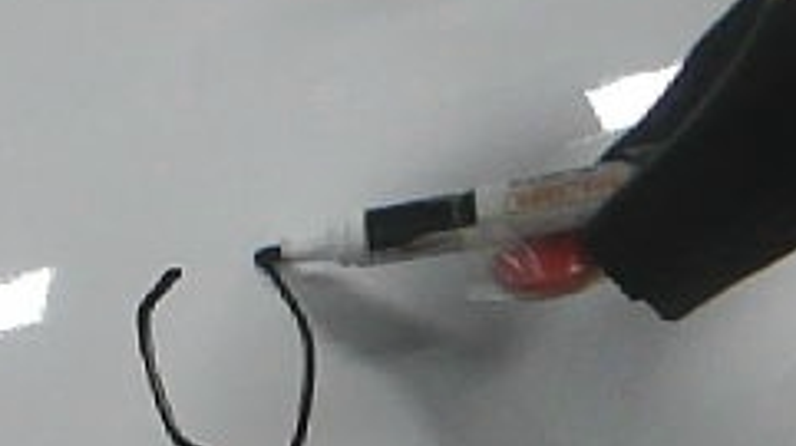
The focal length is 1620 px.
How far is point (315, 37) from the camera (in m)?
0.431
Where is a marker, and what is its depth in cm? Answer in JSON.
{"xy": [497, 216], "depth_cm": 38.9}
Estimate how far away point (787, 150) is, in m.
0.355
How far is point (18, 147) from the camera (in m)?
0.395
